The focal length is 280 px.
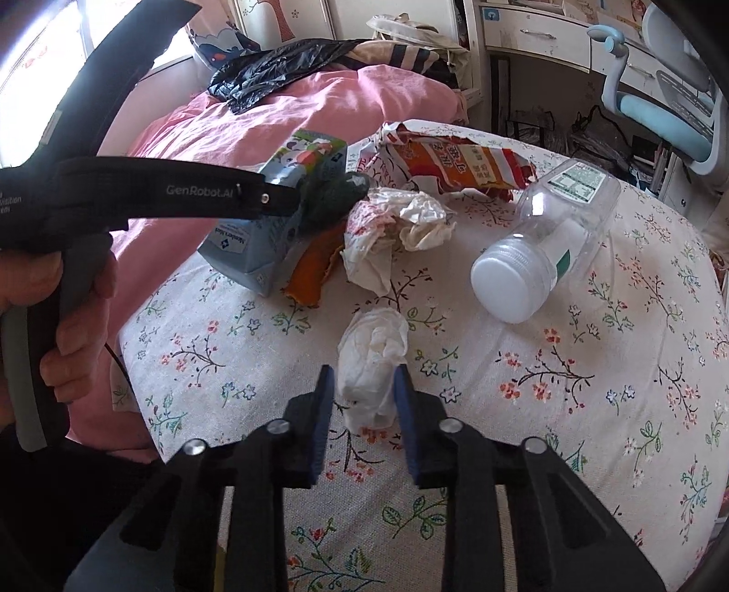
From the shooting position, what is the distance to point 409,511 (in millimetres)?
85

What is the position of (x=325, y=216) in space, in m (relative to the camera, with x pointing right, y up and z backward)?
(-0.024, 0.056, -0.169)

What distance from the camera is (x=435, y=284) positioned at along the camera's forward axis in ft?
0.51

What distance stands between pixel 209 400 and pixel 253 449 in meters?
0.08

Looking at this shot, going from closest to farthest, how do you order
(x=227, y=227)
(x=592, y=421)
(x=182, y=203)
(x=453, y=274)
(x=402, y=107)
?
(x=182, y=203) → (x=592, y=421) → (x=227, y=227) → (x=453, y=274) → (x=402, y=107)

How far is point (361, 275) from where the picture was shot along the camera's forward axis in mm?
136

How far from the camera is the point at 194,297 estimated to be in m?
0.18

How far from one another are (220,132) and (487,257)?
0.44 m

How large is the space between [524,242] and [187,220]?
272 mm

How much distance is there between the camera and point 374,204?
14.1cm

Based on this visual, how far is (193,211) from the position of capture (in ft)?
0.22

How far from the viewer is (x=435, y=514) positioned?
83 mm

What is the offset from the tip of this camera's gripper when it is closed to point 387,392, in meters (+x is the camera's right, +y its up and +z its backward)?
(0.008, 0.003, 0.024)

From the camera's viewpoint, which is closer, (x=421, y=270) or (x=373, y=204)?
(x=373, y=204)

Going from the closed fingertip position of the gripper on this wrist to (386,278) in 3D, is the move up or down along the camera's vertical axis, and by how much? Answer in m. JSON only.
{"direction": "up", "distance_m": 0.051}

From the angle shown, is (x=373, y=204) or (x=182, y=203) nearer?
(x=182, y=203)

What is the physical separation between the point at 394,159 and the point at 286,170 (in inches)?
3.14

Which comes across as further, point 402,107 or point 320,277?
point 402,107

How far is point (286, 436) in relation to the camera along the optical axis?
0.07 metres

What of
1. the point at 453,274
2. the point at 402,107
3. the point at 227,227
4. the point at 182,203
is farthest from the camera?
the point at 402,107

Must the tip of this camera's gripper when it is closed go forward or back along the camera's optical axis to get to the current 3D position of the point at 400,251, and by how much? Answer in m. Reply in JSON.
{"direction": "forward", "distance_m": 0.045}

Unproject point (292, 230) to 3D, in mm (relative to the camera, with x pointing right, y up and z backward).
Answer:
(-44, 46, -164)

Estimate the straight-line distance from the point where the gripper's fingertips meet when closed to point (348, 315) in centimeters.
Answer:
3.8

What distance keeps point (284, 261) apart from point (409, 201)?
0.09 m

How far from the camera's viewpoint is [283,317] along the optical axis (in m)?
0.15

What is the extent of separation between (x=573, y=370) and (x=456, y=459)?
9.3 cm

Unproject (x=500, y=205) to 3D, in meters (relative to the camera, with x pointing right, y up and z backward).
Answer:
(0.109, 0.081, -0.195)
